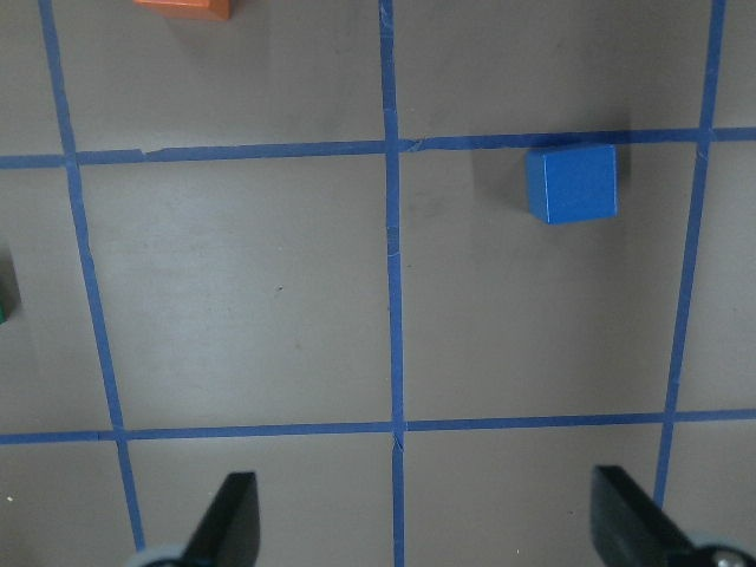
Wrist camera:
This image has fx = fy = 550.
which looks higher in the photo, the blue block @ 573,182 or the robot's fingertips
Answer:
the blue block @ 573,182
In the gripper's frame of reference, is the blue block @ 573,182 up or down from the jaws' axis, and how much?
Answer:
up by 10.7cm
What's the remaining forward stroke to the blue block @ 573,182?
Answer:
22.4cm
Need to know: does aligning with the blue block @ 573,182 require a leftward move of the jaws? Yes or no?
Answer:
no
